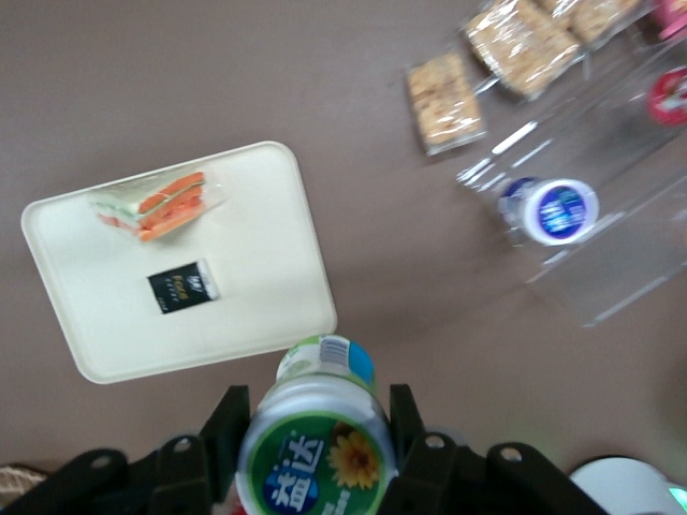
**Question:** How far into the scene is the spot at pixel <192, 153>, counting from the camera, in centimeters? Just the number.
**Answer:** 51.9

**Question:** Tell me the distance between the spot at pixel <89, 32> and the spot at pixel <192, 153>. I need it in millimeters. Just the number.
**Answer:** 187

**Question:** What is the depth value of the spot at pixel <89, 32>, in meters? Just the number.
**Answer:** 0.498

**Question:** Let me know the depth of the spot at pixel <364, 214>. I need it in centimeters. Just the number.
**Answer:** 52.1

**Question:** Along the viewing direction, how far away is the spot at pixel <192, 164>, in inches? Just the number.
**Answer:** 20.5

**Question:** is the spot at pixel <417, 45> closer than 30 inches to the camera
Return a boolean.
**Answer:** true

